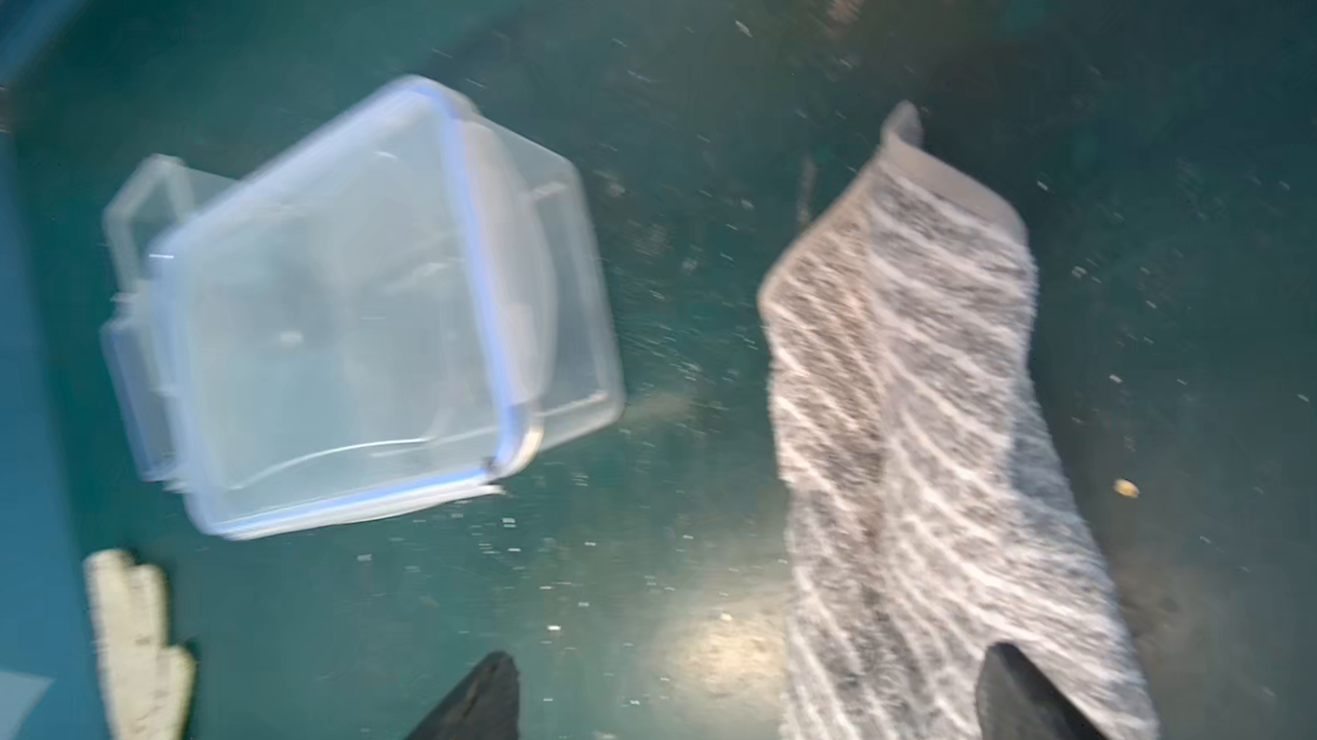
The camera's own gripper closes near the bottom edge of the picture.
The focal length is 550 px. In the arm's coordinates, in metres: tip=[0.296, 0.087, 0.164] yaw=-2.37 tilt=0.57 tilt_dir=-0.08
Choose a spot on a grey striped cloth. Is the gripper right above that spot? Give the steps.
Grey striped cloth: pixel (923, 463)
Going straight down, the gripper lands at: (859, 506)
Offset right in the image: about 0.024 m
Offset up in the image: about 0.022 m
Image right, in the arm's axes = (cos(yaw), sin(yaw)) = (cos(-2.37), sin(-2.37)) = (-0.717, -0.697)
Image up, in the arm's axes = (-sin(yaw), cos(yaw)) = (0.697, -0.717)
Move = offset right * image right + offset up * image up = 0.024 * (-0.717, -0.697) + 0.022 * (0.697, -0.717) = (-0.002, -0.033) m
New position = tip + move = (0.296, 0.087) + (-0.002, -0.033) = (0.294, 0.054) m
Length of the move = sqrt((-0.002)^2 + (-0.033)^2) = 0.033 m
Lined up (within 0.02 m)? 0.033 >= 0.02, so no
